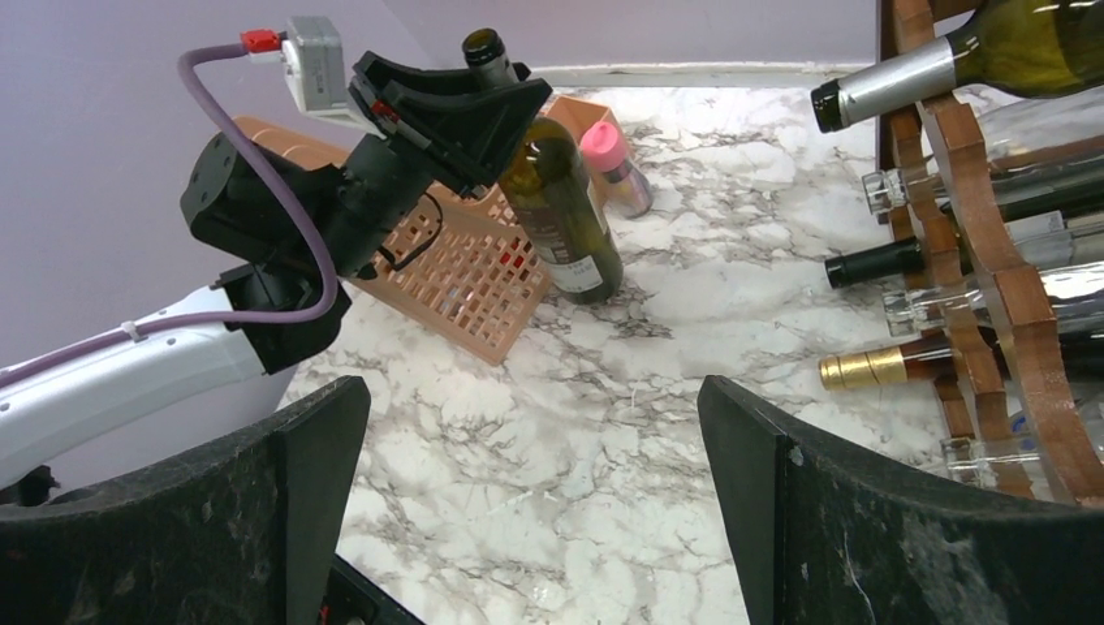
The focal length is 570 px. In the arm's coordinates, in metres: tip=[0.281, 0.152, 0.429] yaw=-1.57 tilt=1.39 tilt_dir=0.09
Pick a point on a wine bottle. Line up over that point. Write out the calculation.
Wine bottle: pixel (918, 361)
Going straight down, the gripper lands at: (769, 544)
Error right in the picture ≈ 0.141 m
Error up in the picture ≈ 0.120 m
Picture right, in the arm's axes = (cos(yaw), sin(yaw)) = (cos(-1.57), sin(-1.57)) = (0.001, -1.000)
Picture up, in the arm's axes = (-sin(yaw), cos(yaw)) = (1.000, 0.001)
Move = error right * picture right + error up * picture up = 0.141 * (0.001, -1.000) + 0.120 * (1.000, 0.001) = (0.120, -0.141) m
Goal = tip + move = (0.281, 0.152) + (0.120, -0.141) = (0.401, 0.011) m
Length of the move = sqrt(0.120^2 + (-0.141)^2) = 0.185 m
Already lined up (within 0.02 m)? 0.185 >= 0.02, so no
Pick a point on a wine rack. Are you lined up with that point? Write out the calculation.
Wine rack: pixel (940, 117)
Going straight down, the gripper lands at: (769, 544)
Error right in the picture ≈ 0.153 m
Error up in the picture ≈ 0.171 m
Picture right, in the arm's axes = (cos(yaw), sin(yaw)) = (cos(-1.57), sin(-1.57)) = (0.001, -1.000)
Picture up, in the arm's axes = (-sin(yaw), cos(yaw)) = (1.000, 0.001)
Move = error right * picture right + error up * picture up = 0.153 * (0.001, -1.000) + 0.171 * (1.000, 0.001) = (0.171, -0.153) m
Goal = tip + move = (0.281, 0.152) + (0.171, -0.153) = (0.452, -0.001) m
Length of the move = sqrt(0.171^2 + (-0.153)^2) = 0.229 m
Lined up (within 0.02 m)? 0.229 >= 0.02, so no
